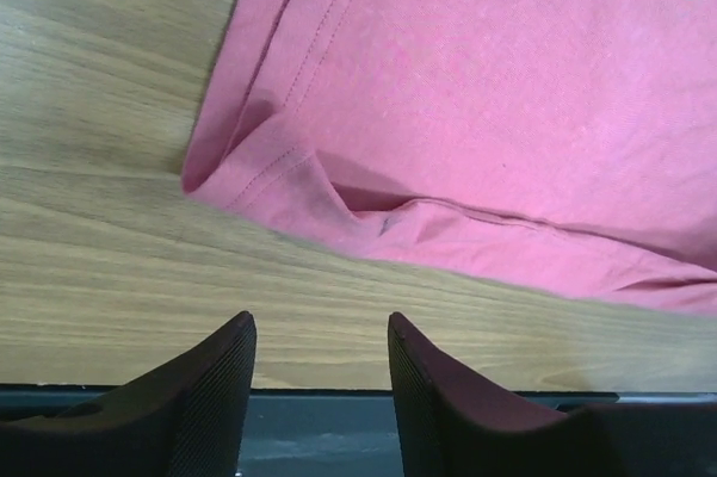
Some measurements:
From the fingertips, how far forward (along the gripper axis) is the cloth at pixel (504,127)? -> 0.111 meters from the fingertips.
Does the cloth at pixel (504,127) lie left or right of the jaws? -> Should be right.
